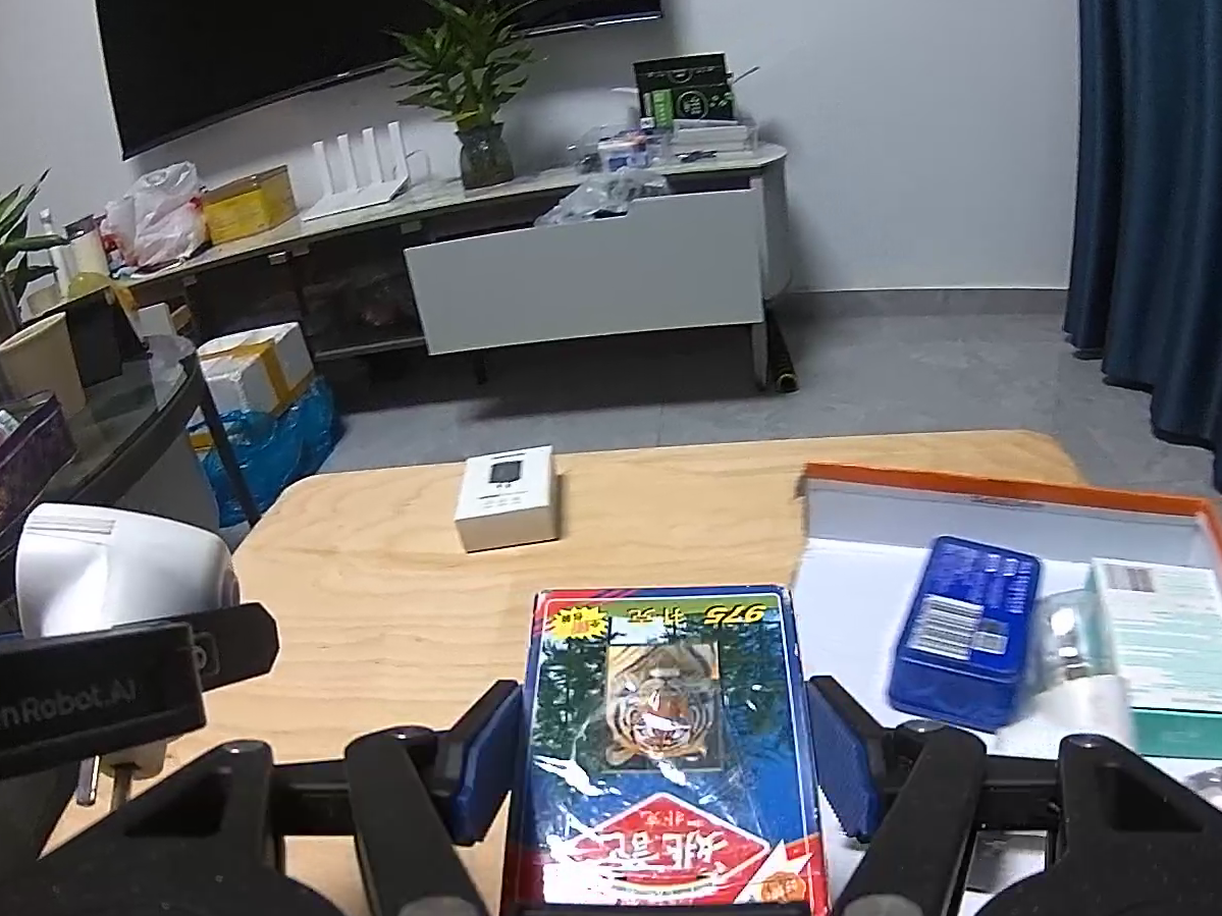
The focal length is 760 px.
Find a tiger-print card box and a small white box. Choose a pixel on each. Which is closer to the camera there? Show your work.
Tiger-print card box: pixel (669, 738), depth ≈ 11.5 cm
Small white box: pixel (509, 500), depth ≈ 44.3 cm
Compare the depths: 11.5 < 44.3
Answer: tiger-print card box
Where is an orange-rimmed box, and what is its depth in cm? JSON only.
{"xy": [1213, 547], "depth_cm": 30.8}
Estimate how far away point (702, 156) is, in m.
1.265
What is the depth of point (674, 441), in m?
1.314
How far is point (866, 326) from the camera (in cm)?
164.8
